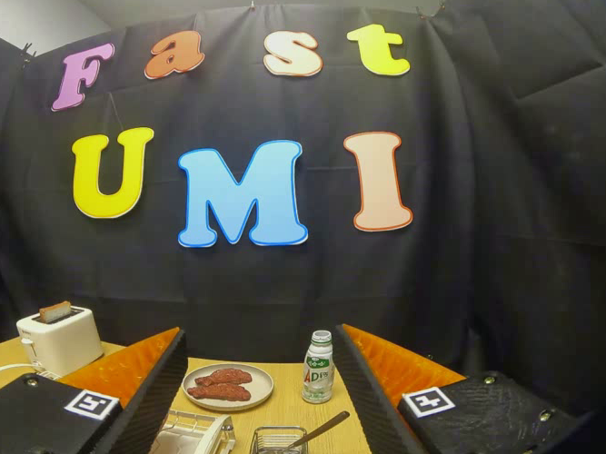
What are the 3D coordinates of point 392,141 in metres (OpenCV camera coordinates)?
(0.261, -0.277, 0.798)

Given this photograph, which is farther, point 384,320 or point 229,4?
point 229,4

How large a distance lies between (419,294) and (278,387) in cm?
46.1

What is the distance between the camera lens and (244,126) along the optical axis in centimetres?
78.4

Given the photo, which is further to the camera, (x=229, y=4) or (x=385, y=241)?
(x=229, y=4)

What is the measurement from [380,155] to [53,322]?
96.1cm

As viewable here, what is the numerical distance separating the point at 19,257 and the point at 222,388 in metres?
0.862

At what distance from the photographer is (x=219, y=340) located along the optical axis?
0.724m

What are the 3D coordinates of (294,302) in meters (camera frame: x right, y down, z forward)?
(-0.017, 0.223, 0.742)

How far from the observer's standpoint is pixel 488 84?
2.145 ft

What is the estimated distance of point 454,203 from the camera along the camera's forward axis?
2.580 ft

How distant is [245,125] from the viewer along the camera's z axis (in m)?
0.784

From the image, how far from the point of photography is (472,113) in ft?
2.501

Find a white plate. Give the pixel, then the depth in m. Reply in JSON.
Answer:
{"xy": [229, 387], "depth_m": 0.526}

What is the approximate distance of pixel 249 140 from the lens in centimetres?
78.0

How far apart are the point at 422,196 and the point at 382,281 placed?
0.950 ft

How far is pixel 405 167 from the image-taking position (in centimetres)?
79.3
